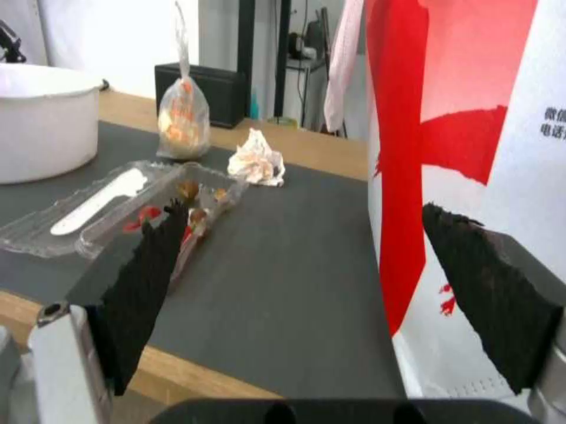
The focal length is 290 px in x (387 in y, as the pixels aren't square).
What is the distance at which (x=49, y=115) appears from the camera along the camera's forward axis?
1.256ft

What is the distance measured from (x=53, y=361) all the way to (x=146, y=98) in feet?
3.102

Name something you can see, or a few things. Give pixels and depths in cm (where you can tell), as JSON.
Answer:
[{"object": "crumpled tissue", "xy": [257, 160], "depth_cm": 48.4}, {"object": "open clear clamshell", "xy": [118, 202]}, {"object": "black box", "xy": [203, 95]}, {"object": "knotted clear bag", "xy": [181, 120]}, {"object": "takeout bag", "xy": [471, 118], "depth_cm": 16.2}]

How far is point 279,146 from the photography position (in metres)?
0.655

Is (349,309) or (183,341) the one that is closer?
(183,341)

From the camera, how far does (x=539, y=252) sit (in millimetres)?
150

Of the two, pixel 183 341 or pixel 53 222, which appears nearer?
pixel 183 341

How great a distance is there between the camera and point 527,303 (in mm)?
77

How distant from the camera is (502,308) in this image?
0.085 m

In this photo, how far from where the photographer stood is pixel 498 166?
0.508 feet

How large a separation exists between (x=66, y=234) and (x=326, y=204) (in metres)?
0.345

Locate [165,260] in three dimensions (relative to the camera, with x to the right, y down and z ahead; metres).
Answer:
(-0.046, 0.014, 0.109)

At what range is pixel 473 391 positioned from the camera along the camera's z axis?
17.5 cm

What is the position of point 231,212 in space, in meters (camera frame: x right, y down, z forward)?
(-0.075, 0.001, 0.405)

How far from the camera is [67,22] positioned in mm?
931

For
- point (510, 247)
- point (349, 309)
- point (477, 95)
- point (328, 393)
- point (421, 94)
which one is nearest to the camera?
point (510, 247)

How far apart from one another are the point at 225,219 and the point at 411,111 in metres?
0.262

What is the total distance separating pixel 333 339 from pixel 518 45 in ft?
0.660
